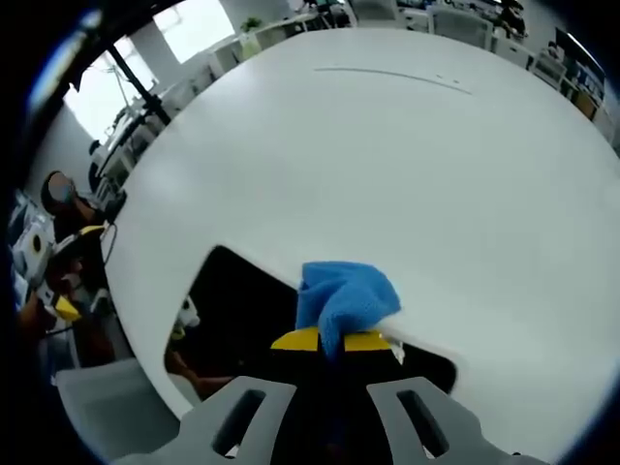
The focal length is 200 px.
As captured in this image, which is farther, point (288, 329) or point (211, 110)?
point (211, 110)

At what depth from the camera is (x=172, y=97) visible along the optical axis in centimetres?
238.3

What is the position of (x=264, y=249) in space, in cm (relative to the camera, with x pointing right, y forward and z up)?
(-4.7, 16.9, -1.1)

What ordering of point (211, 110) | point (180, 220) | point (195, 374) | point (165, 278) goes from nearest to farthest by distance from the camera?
point (195, 374) < point (165, 278) < point (180, 220) < point (211, 110)

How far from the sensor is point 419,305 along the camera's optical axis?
12.4 centimetres

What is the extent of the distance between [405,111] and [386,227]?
0.17 meters

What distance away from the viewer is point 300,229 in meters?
0.17

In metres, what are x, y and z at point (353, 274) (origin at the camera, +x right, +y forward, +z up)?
(0.018, 0.112, -0.021)

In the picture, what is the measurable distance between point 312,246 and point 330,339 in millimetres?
85

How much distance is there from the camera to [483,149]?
16.0 cm

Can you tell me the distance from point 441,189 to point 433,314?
0.10 meters

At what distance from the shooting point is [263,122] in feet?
0.85

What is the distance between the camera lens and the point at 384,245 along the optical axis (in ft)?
0.48

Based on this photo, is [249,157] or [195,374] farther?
[249,157]

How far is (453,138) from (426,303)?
0.594 feet

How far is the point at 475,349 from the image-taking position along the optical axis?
9.9 cm

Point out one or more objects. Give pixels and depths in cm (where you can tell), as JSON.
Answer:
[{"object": "white table", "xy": [387, 154], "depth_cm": 18.2}, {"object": "blue cleaning cloth", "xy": [341, 300], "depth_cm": 9.6}, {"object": "dark mirror", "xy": [238, 310]}]

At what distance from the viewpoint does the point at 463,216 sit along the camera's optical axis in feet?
0.46
